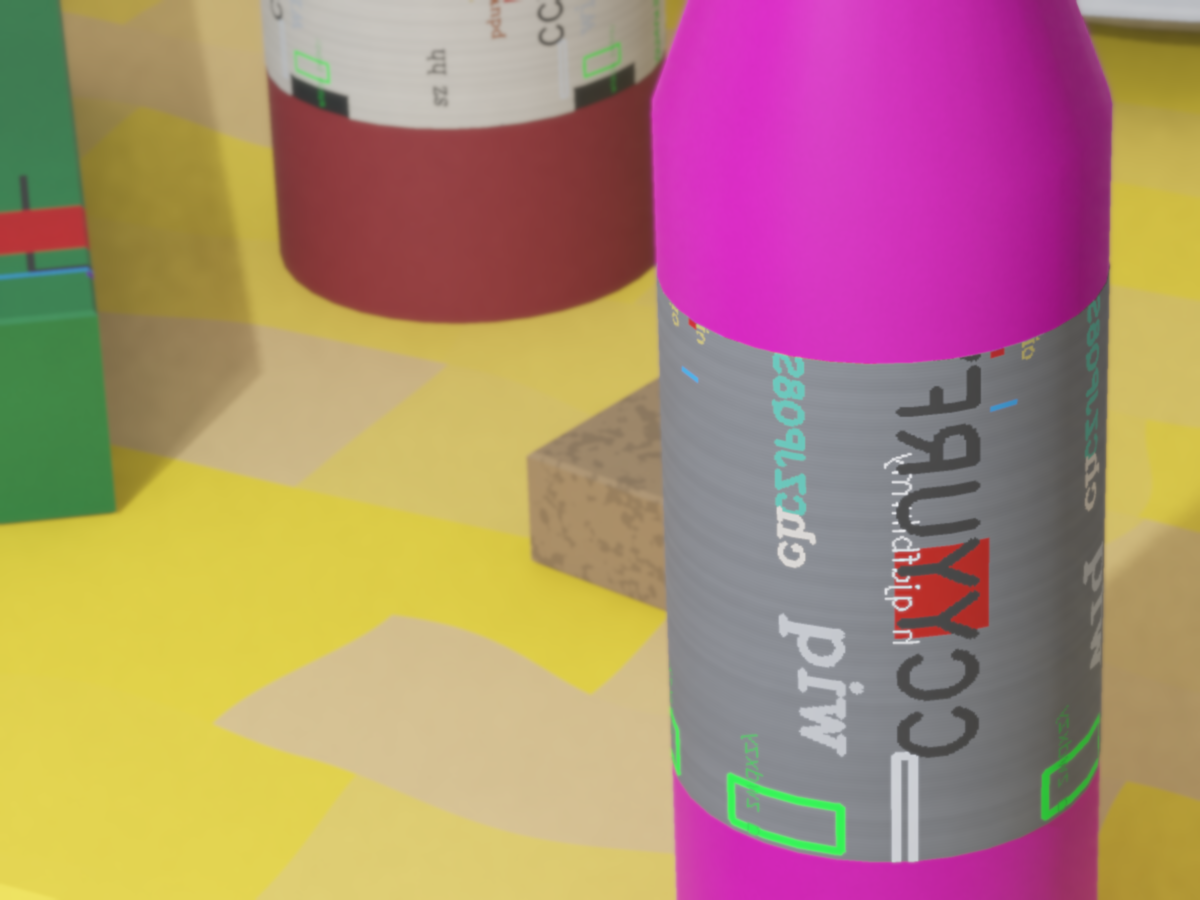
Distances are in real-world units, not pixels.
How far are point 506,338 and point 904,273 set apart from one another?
280 millimetres

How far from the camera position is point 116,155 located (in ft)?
3.05

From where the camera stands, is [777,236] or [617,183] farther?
[617,183]

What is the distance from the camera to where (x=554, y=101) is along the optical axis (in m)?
0.84

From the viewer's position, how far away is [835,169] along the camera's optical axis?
0.57 metres

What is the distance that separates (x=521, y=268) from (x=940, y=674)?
26.3 centimetres

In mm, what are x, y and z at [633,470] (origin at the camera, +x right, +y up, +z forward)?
(6, -3, 757)

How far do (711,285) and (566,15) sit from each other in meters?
0.25

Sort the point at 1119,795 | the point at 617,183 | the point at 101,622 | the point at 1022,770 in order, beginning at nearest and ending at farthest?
the point at 1022,770 → the point at 1119,795 → the point at 101,622 → the point at 617,183

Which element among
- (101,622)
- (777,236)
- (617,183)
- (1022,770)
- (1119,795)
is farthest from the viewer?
(617,183)

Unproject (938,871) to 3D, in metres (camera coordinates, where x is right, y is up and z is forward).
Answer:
(0.046, -0.057, 0.618)

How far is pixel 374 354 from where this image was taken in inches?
33.32

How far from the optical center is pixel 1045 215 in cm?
58.0

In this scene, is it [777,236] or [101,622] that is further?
[101,622]

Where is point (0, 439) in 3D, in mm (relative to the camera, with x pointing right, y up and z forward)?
(-102, 2, 784)

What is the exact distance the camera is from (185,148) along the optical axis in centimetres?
93.2

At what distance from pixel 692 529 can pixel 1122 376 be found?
0.767 feet

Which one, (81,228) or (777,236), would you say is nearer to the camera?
(777,236)

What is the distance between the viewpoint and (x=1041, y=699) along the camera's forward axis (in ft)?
2.01

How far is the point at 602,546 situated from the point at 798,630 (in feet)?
0.53

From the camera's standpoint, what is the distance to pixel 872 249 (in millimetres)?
575

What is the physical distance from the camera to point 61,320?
2.545 feet

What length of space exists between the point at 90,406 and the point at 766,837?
205 millimetres
